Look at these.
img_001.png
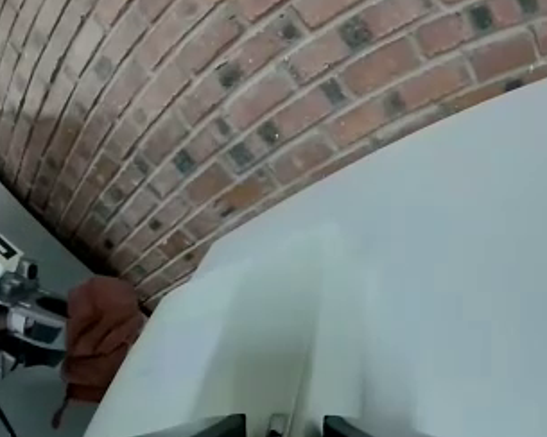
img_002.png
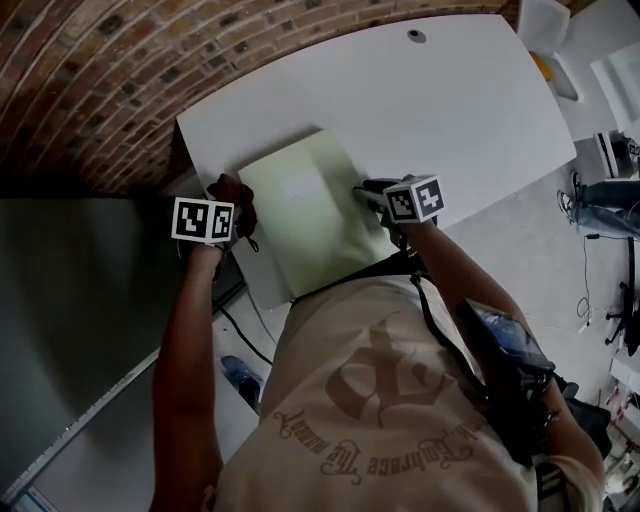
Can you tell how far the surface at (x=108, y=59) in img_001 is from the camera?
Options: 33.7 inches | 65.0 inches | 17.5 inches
17.5 inches
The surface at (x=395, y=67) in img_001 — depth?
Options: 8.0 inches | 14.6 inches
14.6 inches
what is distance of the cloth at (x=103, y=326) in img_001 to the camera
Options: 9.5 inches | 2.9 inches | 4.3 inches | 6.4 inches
9.5 inches
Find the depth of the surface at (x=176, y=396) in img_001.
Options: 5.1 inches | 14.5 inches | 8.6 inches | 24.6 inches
5.1 inches
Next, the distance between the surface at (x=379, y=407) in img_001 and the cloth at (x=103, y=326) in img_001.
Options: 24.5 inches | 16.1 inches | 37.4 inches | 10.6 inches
10.6 inches
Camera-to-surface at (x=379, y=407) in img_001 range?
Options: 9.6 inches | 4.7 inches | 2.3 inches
4.7 inches
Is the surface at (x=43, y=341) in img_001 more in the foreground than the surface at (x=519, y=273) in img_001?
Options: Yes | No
No
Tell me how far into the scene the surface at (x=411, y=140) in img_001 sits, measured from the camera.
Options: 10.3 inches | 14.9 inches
14.9 inches
